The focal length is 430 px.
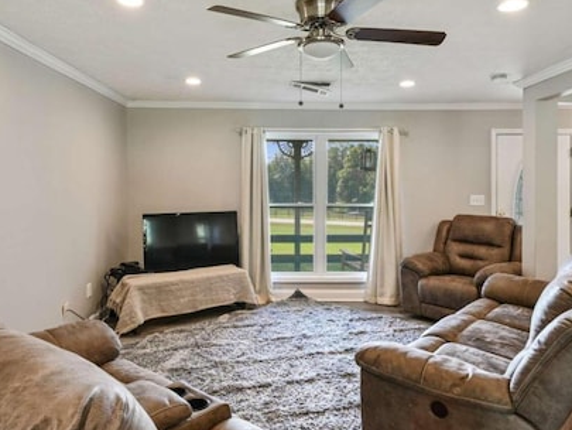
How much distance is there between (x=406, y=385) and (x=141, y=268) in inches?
145

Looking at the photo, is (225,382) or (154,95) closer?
(225,382)

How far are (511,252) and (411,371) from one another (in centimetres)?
335

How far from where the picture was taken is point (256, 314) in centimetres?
468

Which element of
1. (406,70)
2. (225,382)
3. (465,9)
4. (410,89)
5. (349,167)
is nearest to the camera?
(465,9)

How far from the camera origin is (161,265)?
4675 millimetres

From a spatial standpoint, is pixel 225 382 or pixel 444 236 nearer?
pixel 225 382

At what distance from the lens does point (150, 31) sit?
2736 millimetres

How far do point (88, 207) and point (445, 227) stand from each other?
3.98 meters

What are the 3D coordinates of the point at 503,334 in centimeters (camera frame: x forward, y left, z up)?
(274, -137, -75)

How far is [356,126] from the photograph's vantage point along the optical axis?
17.6 ft

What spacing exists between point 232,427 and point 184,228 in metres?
3.46

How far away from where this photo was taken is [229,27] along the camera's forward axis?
105 inches

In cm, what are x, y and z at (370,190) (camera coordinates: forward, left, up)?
(557, -110, 33)

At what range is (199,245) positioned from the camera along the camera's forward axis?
16.1ft

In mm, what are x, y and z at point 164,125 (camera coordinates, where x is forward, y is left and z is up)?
(5220, 1500, 1113)

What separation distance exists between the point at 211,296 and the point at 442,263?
261 cm

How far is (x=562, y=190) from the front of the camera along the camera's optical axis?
528 centimetres

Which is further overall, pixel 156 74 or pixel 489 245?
pixel 489 245

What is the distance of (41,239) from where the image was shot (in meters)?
3.22

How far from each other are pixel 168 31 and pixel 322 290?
3.74 m

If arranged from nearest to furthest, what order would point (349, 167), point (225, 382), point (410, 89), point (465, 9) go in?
point (465, 9) → point (225, 382) → point (410, 89) → point (349, 167)

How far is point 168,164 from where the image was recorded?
5253 millimetres
